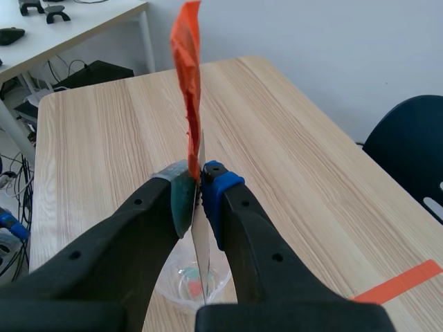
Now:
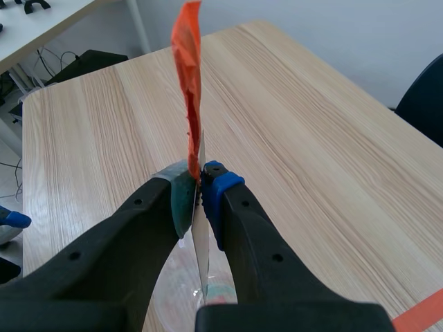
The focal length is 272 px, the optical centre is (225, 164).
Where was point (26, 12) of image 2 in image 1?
[48, 22]
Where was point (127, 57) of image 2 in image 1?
[132, 71]
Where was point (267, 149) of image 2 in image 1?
[250, 164]
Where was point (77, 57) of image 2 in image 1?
[85, 65]
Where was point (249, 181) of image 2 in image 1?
hidden
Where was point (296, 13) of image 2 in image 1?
[289, 52]
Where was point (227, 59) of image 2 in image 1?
[224, 85]
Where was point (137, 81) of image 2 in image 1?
[144, 95]
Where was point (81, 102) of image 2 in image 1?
[92, 108]
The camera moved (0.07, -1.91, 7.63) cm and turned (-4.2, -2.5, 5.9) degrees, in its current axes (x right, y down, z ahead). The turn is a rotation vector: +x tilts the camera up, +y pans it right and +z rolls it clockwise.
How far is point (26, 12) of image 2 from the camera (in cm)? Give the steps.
Match in image 1: (48, 22)
Lens distortion: too large to triangulate
Depth: about 86.6 cm
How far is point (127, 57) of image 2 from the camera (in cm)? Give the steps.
Match in image 1: (132, 71)
Lens distortion: small
Corrected for the turn = (132, 71) rotated by (4.2, 2.5, -5.9) degrees = (133, 59)
Shift in x = 133 - 127 = 6 px, too small to triangulate
Depth: about 114.8 cm
